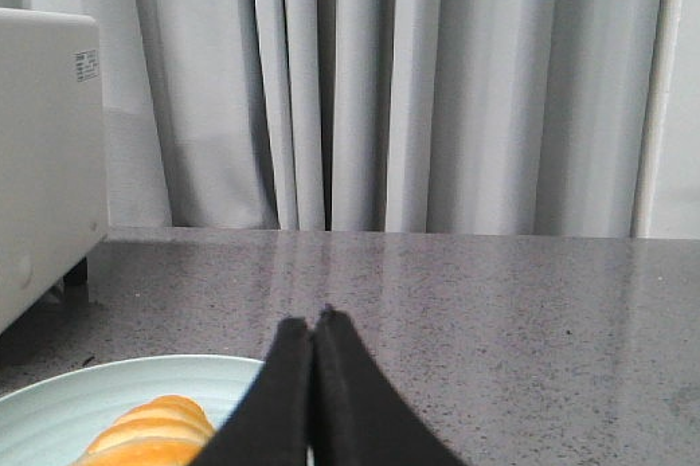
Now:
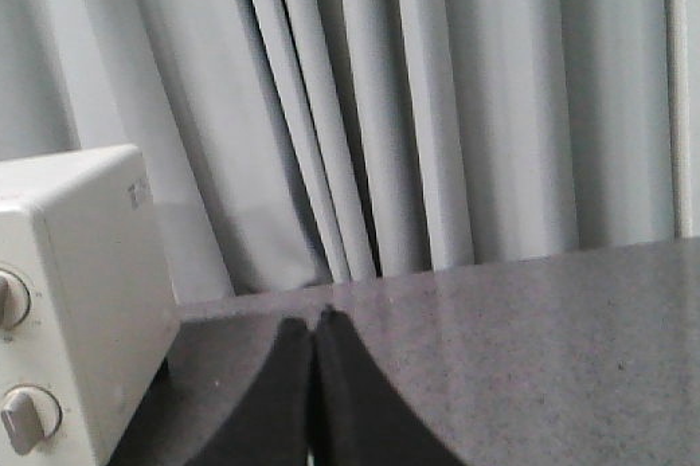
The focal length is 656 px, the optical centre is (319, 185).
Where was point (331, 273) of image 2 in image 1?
[277, 220]
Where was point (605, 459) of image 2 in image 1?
[546, 407]
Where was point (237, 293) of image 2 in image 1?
[175, 223]
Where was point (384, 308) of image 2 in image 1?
[329, 255]
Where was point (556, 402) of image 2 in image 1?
[499, 353]
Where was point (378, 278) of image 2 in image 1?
[326, 230]
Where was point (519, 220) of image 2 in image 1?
[479, 198]
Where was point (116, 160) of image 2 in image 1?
[68, 19]
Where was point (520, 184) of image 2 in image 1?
[487, 160]
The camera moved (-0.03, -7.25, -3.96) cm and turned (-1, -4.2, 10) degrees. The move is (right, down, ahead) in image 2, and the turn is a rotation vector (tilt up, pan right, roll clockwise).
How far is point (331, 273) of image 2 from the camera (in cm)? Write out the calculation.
Match in image 1: (277, 220)
Lens distortion: small
Without the rotation = (277, 220) rotated by (1, 4.2, -10) degrees = (331, 211)
Shift in y = 211 - 273 = -62 px
Pixels from centre = 211 - 185 = 26 px
Depth = (focal length · move down - pixels from centre · move ahead) / shift = (656 · (-7.25) - 26 · (-3.96)) / (-62) = (-4756 - (-102.96)) / (-62) = -4653.04 / (-62) = 75.0 cm
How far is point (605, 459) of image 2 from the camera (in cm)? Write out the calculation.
Match in image 1: (546, 407)
Lens distortion: small
Without the rotation = (546, 407) rotated by (1, 4.2, -10) degrees = (635, 353)
Shift in y = 353 - 459 = -106 px
Pixels from centre = 353 - 185 = 168 px
Depth = (focal length · move down - pixels from centre · move ahead) / shift = (656 · (-7.25) - 168 · (-3.96)) / (-106) = (-4756 - (-665.28)) / (-106) = -4090.72 / (-106) = 38.6 cm
